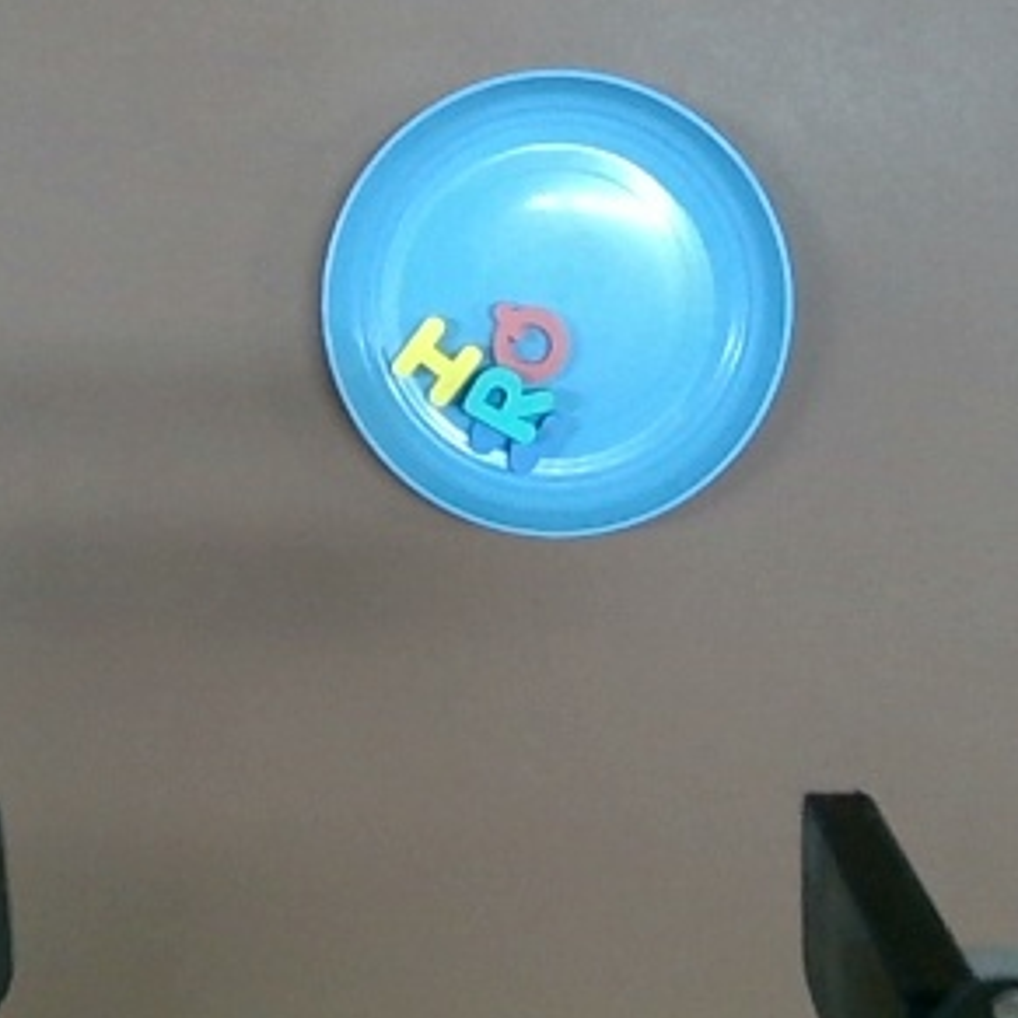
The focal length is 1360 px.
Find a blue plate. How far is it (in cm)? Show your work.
Position in the image: (554, 309)
Endpoints: (323, 302), (792, 302)
Apparent size = 792 - 323 = 469 px
Real size: about 19.7 cm
Distance from the camera = focal length * real size / apparent size = 1360 * 19.7 / 469 = 57.1 cm
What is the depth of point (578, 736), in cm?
61.1
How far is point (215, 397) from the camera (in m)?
0.60
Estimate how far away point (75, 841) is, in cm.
62.5
